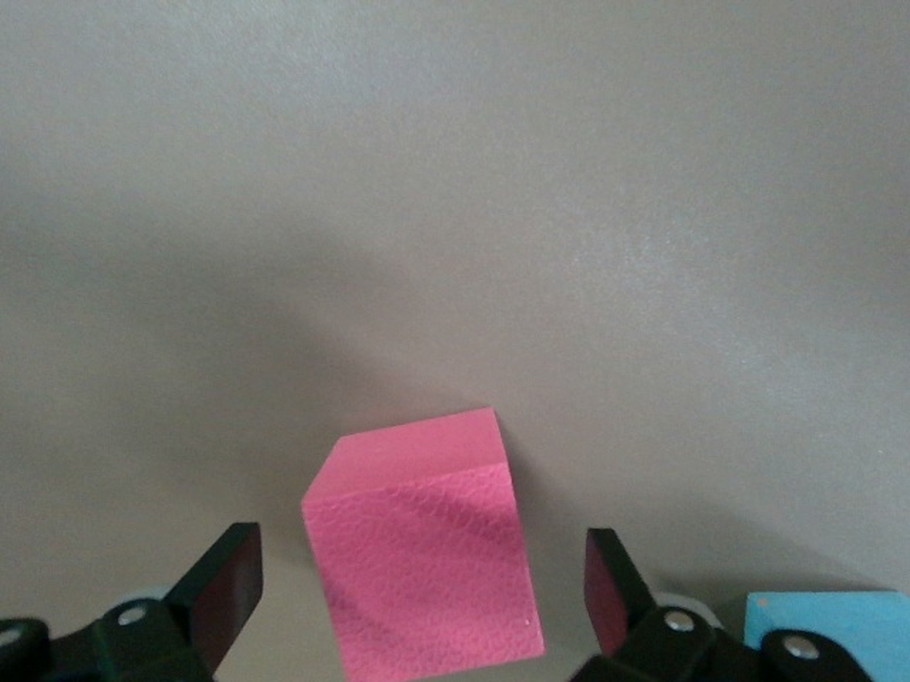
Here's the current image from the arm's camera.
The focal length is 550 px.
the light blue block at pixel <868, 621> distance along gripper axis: 4 cm
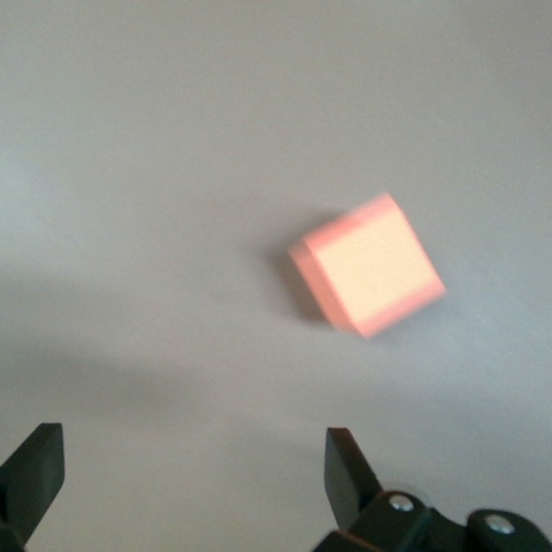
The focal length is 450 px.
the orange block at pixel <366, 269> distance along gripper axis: 10 cm
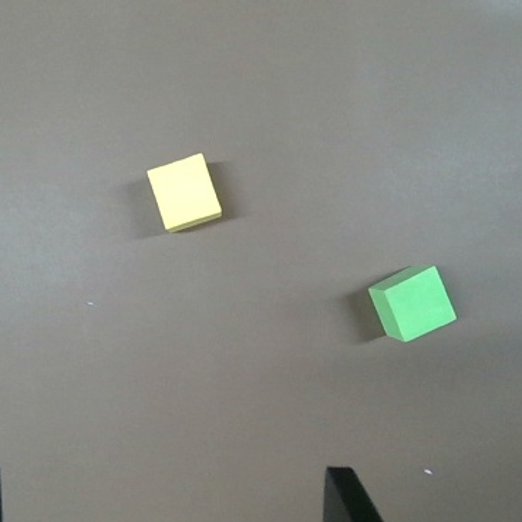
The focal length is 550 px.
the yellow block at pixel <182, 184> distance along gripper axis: 41 cm
